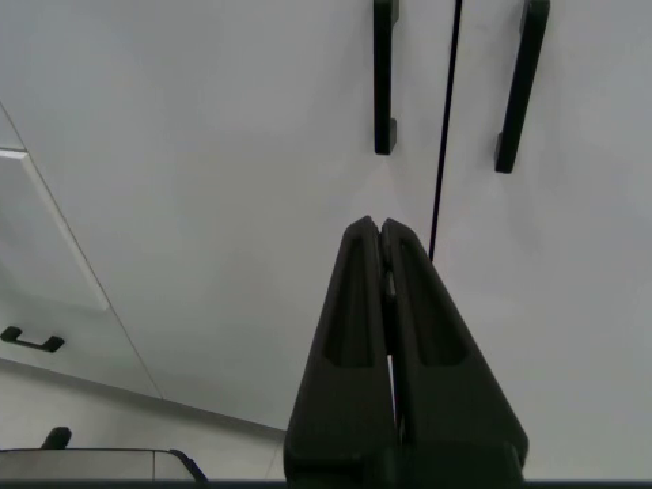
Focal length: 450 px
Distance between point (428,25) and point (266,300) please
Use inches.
12.0 in

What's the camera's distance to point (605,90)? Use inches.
9.0 in

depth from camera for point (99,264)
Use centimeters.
51.1 cm

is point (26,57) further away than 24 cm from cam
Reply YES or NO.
YES

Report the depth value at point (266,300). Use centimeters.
45.4 cm

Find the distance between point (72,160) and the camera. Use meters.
0.412 m

